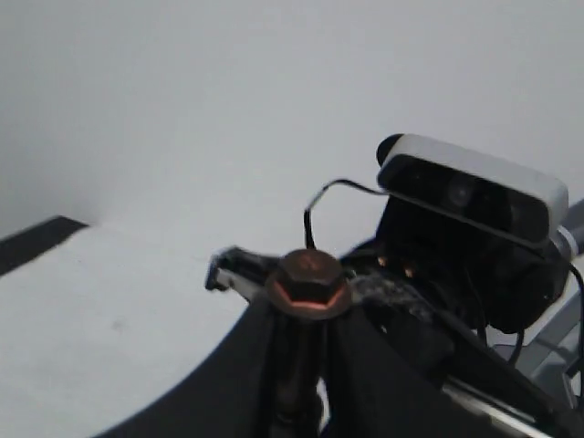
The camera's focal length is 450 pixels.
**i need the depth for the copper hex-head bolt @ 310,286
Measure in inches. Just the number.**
4.0

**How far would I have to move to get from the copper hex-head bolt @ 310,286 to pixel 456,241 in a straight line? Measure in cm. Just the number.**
13.3

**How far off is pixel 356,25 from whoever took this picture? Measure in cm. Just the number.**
54.5

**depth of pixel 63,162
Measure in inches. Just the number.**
28.3

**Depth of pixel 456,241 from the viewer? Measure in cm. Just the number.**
21.2

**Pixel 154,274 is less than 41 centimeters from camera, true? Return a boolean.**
false

